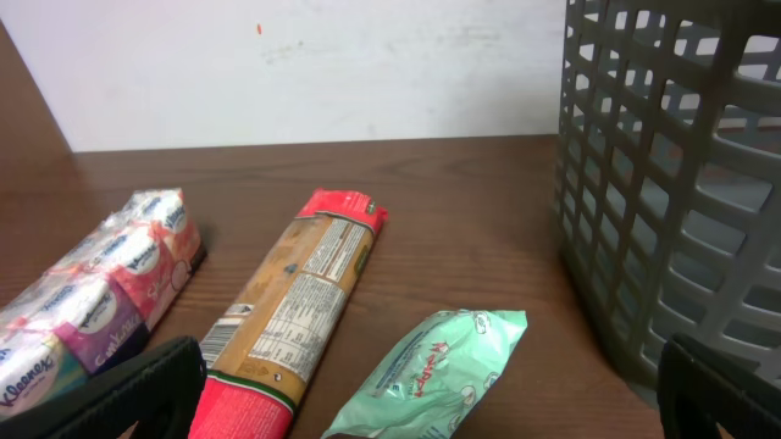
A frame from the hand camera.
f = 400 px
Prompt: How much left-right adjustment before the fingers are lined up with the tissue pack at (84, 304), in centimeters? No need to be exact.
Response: It comes to 20 centimeters to the left.

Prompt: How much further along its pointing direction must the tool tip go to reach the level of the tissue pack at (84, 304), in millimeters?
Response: Approximately 136 millimeters.

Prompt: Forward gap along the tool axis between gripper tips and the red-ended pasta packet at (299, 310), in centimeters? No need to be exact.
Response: I'd say 16 centimeters.

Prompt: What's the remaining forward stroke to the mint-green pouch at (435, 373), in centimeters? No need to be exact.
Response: Something like 9 centimeters.

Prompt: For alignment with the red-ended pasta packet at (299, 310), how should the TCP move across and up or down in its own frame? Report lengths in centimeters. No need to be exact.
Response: It's 7 centimeters to the left and 12 centimeters down.

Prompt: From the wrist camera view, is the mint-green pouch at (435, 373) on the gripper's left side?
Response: no

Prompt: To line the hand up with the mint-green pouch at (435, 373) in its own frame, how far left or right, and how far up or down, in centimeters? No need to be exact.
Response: Aligning the claw with the mint-green pouch at (435, 373) in the tool frame takes 2 centimeters to the right and 10 centimeters down.

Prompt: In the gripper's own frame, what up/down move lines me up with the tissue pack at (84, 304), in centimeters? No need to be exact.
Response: In the tool frame, the vertical correction needed to align with the tissue pack at (84, 304) is 9 centimeters down.

